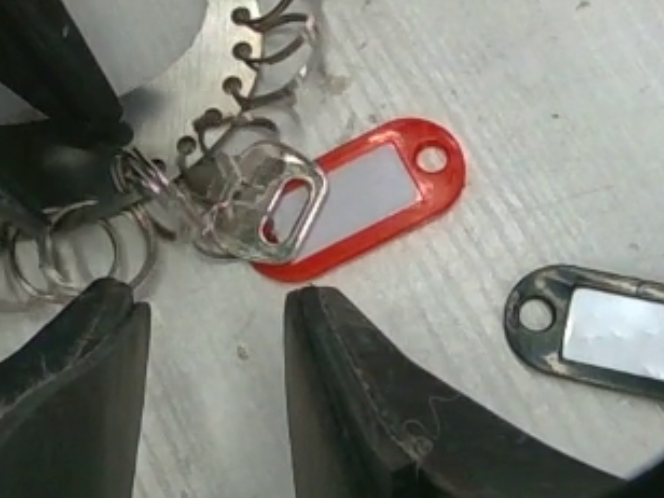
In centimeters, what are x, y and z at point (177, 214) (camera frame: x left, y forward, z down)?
(3.3, 19.8, -0.7)

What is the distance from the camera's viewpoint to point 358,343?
112 millimetres

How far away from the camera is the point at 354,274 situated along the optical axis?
0.194 meters

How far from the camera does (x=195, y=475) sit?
0.624 ft

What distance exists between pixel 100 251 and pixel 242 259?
0.031 metres

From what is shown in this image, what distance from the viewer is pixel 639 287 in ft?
0.613

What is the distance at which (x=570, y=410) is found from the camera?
0.187 metres

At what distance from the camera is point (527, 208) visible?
19.4 cm

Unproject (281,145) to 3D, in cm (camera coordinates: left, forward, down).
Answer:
(1.1, 19.9, -2.2)

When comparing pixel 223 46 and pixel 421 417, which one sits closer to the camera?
pixel 421 417

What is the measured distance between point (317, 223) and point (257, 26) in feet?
0.151

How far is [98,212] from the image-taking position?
0.651 ft

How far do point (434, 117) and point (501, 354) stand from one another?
50mm

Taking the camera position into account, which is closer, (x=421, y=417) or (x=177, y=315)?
(x=421, y=417)

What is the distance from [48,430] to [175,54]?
13.4 cm

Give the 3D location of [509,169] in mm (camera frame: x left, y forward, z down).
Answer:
(-35, 195, -17)

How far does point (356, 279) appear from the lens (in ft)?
0.637

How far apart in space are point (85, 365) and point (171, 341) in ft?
0.303

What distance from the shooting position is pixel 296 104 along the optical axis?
201 millimetres
